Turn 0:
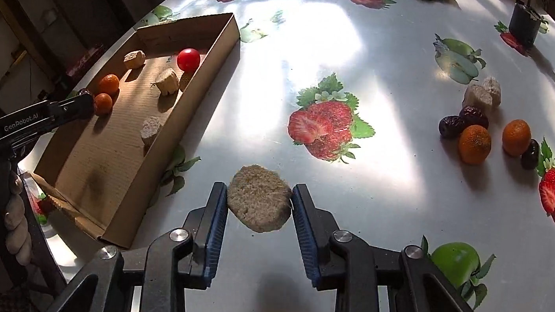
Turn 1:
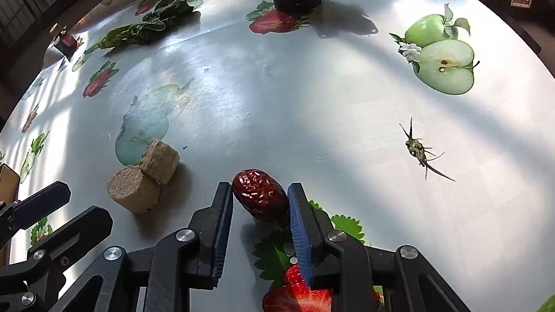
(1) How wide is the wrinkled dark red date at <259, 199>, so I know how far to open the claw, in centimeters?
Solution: 2.1
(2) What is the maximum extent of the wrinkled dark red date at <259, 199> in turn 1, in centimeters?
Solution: 3.1
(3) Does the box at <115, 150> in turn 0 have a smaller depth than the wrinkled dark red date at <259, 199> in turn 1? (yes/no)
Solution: no
